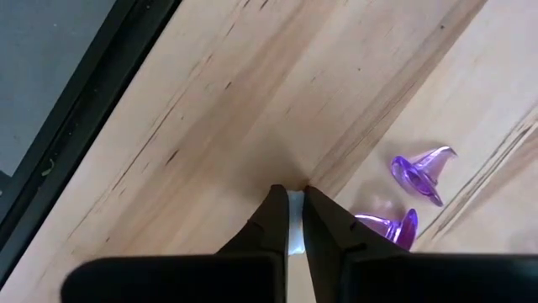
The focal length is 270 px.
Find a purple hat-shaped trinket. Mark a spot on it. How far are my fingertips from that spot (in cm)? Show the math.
Where the fingertips would meet: pixel (300, 197), depth ≈ 10.9 cm
Purple hat-shaped trinket: pixel (415, 175), depth ≈ 10.5 cm
Ahead = object depth - fingertip depth = 10.5 - 10.9 = -0.4 cm
Right of the fingertips ≈ 4.4 cm
Down from the fingertips ≈ -0.9 cm
Straight-line distance = √(ahead² + right² + down²) = √((-0.4)² + 4.4² + (-0.9)²) = 4.5 cm
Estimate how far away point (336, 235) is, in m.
0.067
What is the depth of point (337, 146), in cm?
10.5
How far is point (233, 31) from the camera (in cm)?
10.2
